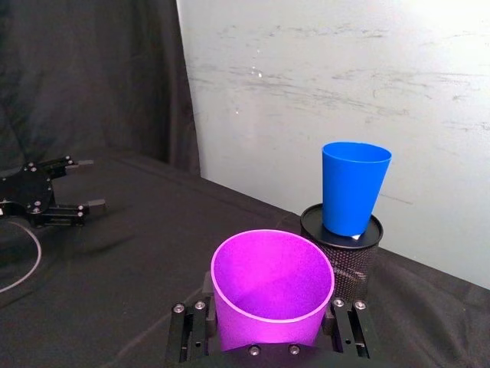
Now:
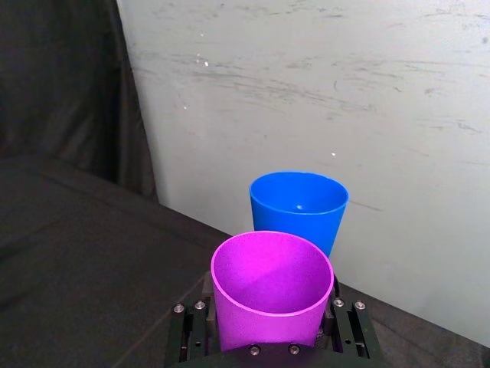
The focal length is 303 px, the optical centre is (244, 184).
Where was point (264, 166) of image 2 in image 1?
[306, 164]
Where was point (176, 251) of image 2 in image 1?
[241, 217]
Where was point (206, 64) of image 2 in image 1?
[260, 75]
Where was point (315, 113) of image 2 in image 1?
[354, 117]
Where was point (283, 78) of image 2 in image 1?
[328, 87]
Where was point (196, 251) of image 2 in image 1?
[257, 218]
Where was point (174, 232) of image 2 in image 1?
[238, 205]
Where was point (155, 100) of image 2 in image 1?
[210, 106]
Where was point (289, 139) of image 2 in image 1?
[330, 140]
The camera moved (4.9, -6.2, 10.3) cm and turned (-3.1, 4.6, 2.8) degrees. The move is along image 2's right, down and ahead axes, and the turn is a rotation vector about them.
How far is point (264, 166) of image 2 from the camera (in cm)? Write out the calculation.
Match in image 1: (306, 164)
Lens distortion: small
Without the rotation = (306, 164) rotated by (3.1, -4.6, -2.8) degrees = (280, 145)
Disparity in y = 145 − 166 = -21 px
Pixels from centre = 145 − 184 = -39 px
Depth = (focal length × move down − pixels from centre × move ahead) / disparity = (303 × (-6.2) − (-39) × 10.3) / (-21) = (-1878.6 − (-401.7)) / (-21) = -1476.9 / (-21) = 70.3 cm
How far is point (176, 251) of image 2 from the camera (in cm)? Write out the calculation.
Match in image 1: (241, 217)
Lens distortion: small
Without the rotation = (241, 217) rotated by (3.1, -4.6, -2.8) degrees = (218, 201)
Disparity in y = 201 − 251 = -50 px
Pixels from centre = 201 − 184 = 17 px
Depth = (focal length × move down − pixels from centre × move ahead) / disparity = (303 × (-6.2) − 17 × 10.3) / (-50) = (-1878.6 − 175.1) / (-50) = -2053.7 / (-50) = 41.1 cm
